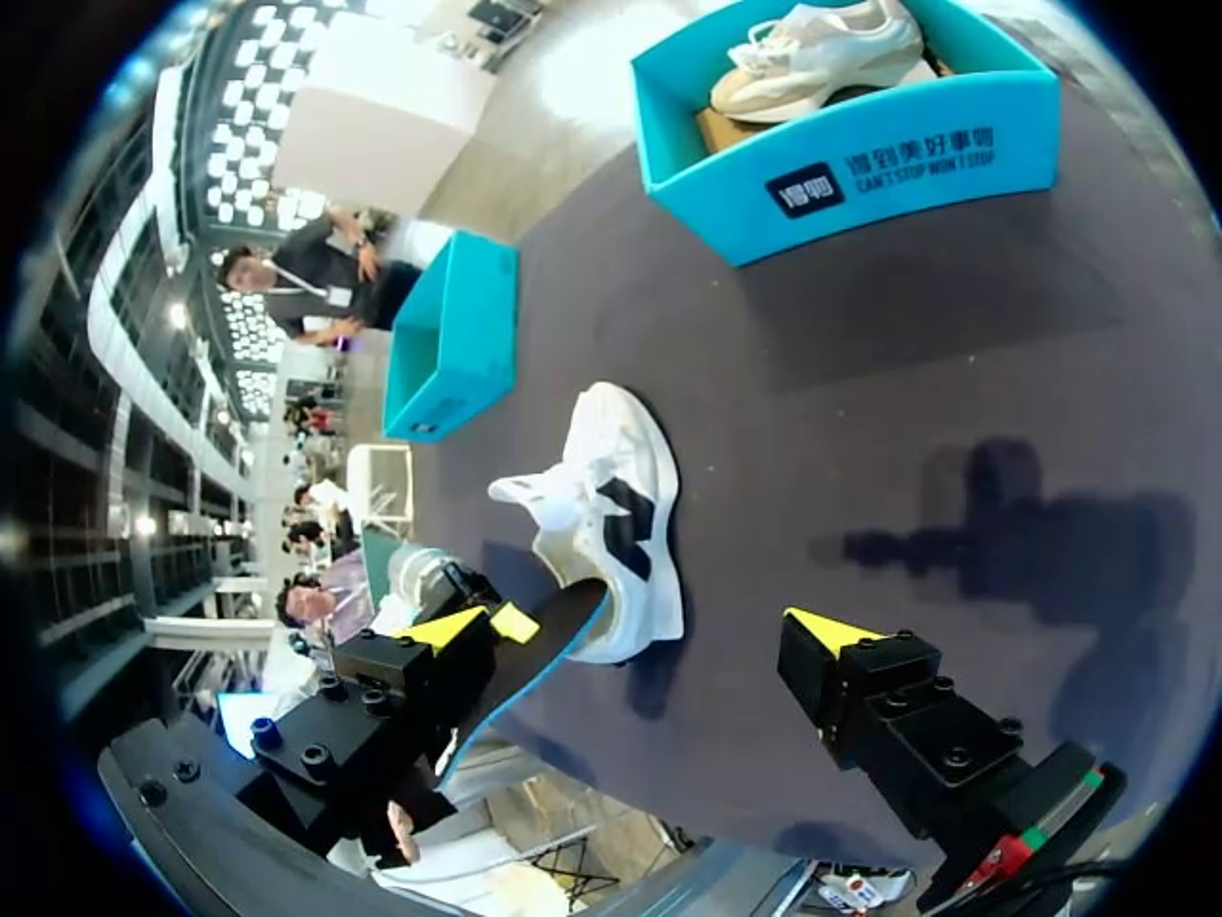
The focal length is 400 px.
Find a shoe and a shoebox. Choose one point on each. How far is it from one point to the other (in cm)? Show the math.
Shoe: pixel (600, 507), depth ≈ 36.0 cm
Shoebox: pixel (455, 323), depth ≈ 55.3 cm
Difference in the image plane ≈ 36.3 cm
Depth difference = 55.3 − 36.0 = 19.3 cm
Distance = √(difference in the image plane² + depth difference²) = √(36.3² + 19.3²) = 41.1 cm
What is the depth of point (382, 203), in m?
4.44
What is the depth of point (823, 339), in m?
0.31
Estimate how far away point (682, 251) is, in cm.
41.4
